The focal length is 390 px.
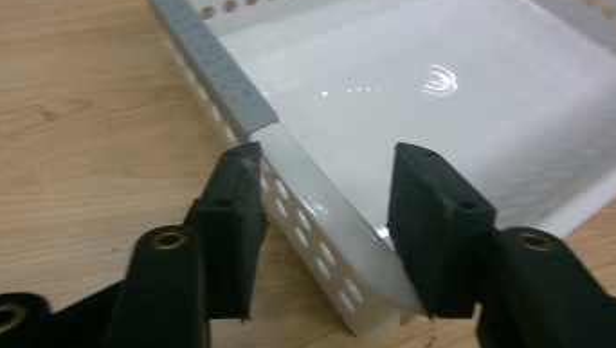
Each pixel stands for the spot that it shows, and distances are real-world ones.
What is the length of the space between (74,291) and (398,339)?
0.134 m

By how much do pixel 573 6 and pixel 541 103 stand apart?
10.0 centimetres

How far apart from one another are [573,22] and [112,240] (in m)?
0.334

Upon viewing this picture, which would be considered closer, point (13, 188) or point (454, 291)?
point (454, 291)

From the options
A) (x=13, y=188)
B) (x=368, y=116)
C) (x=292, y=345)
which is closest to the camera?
(x=292, y=345)

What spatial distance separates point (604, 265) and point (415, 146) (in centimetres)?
14.8

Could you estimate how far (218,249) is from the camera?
0.250 feet

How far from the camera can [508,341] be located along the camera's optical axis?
6.7 cm

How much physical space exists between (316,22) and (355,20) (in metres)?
0.028

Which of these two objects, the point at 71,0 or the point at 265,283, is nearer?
the point at 265,283

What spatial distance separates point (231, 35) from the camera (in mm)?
245

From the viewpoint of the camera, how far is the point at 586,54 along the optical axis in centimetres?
27.5

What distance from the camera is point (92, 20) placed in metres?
0.247

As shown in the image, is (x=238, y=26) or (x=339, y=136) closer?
(x=339, y=136)

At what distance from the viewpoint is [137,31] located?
0.245 meters

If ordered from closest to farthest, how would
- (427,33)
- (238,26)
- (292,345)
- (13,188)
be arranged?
(292,345) → (13,188) → (238,26) → (427,33)

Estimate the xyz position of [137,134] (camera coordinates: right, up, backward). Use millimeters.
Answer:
(-90, 21, -201)

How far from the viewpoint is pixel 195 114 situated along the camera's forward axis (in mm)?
212

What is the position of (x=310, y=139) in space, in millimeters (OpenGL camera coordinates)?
(1, 18, -209)

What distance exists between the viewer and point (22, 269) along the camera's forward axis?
0.159 metres

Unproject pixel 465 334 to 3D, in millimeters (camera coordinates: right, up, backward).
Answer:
(64, -65, -163)

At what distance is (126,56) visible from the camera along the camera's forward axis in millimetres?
231

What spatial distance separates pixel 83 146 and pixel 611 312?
0.211 metres
